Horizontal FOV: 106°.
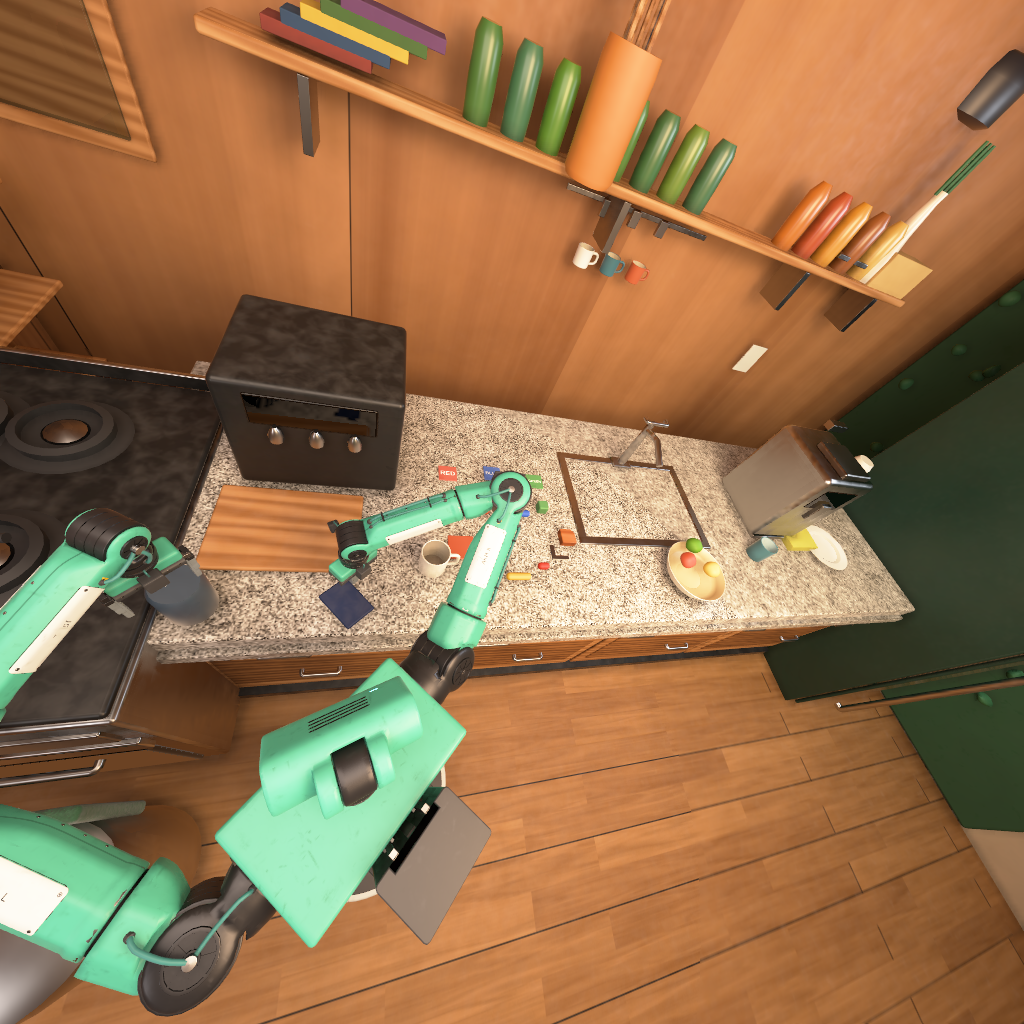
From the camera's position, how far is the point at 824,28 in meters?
1.332

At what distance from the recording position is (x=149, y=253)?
159.9 cm

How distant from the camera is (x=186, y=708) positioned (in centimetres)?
113.5

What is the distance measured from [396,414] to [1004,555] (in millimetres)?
2573

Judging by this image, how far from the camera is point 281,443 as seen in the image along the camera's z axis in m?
1.067

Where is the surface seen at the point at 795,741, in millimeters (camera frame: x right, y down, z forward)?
(1742, 1410, 2369)

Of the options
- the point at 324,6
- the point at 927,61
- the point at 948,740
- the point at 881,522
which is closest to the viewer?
the point at 324,6

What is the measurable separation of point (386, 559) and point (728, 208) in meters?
2.132

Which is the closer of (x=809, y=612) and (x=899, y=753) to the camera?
(x=809, y=612)

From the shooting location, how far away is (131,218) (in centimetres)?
149.9

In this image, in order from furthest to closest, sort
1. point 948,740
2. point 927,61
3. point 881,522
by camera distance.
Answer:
1. point 948,740
2. point 881,522
3. point 927,61

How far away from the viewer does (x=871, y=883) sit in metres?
2.040

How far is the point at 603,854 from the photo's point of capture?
68.53 inches

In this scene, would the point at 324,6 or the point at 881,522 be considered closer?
the point at 324,6

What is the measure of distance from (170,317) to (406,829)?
235.3cm

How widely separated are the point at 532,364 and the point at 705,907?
283.9 cm

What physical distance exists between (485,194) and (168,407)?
1432mm

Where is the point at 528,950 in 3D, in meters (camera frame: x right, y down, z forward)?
(0.064, 1.698, 1.493)

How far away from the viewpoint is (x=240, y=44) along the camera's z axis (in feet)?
3.388

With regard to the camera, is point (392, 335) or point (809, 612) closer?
point (392, 335)

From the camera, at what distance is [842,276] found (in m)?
1.835

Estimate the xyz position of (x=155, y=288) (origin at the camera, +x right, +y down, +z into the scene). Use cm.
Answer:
(-157.9, -99.0, 170.8)

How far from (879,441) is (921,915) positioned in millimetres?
2818
